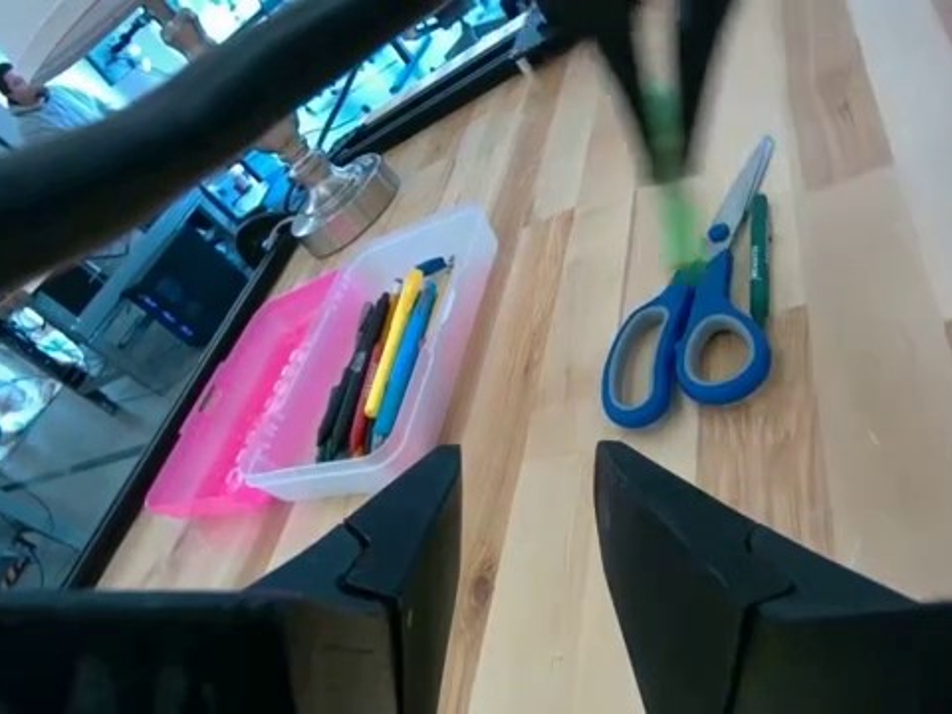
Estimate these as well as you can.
The green pen near <760, 217>: lateral and vertical shift needed to align the TCP?
Answer:
right 0.131 meters; up 0.016 meters
Tell me which way, left or right, the TCP should go for the yellow highlighter.
Answer:
left
Left of the end effector or right of it, where's the blue-handled scissors?
Answer:
right
Would the blue-handled scissors remain out ahead of the end effector after it moves 0.1 meters forward? Write 1 for yes and 0 for no.
Answer:
1
